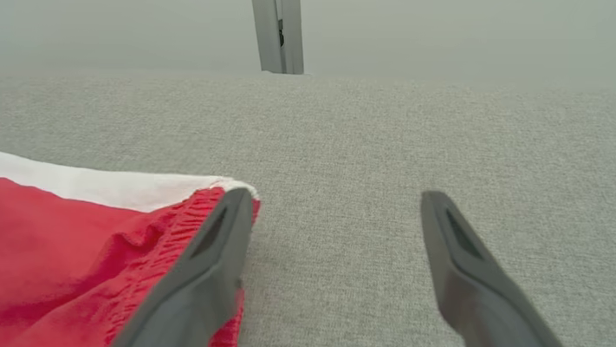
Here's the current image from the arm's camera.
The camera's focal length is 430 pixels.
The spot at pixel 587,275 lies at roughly 0.211m from the camera.
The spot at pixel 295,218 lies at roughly 0.251m from the camera.
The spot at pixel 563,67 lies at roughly 0.668m from the camera.
